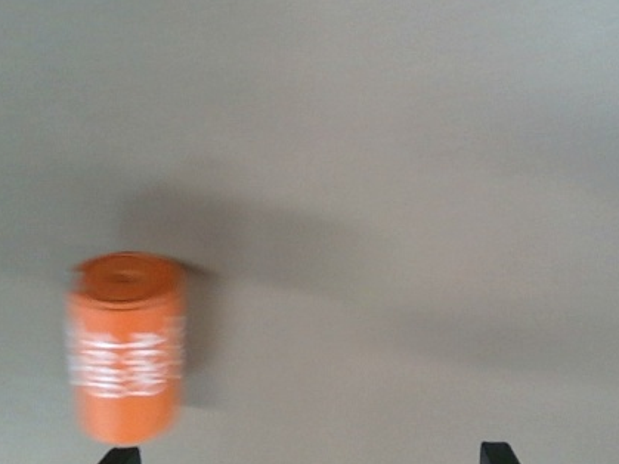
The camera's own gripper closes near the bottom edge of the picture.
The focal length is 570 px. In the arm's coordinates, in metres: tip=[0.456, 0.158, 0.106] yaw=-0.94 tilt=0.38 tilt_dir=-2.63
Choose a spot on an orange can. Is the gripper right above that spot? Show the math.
Orange can: at (127, 294)
Spot straight below the gripper: (339, 263)
Error right in the picture ≈ -0.088 m
Error up in the picture ≈ 0.001 m
Picture right, in the arm's axes = (cos(yaw), sin(yaw)) = (cos(-0.94), sin(-0.94)) = (0.590, -0.808)
Picture up, in the arm's axes = (-sin(yaw), cos(yaw)) = (0.808, 0.590)
Move = error right × picture right + error up × picture up = -0.088 × (0.590, -0.808) + 0.001 × (0.808, 0.590) = (-0.051, 0.072) m
Target = tip + move = (0.456, 0.158) + (-0.051, 0.072) = (0.405, 0.230) m
Distance to move = √((-0.051)² + 0.072²) = 0.088 m
Lined up (within 0.02 m)? 0.088 ≥ 0.02, so no
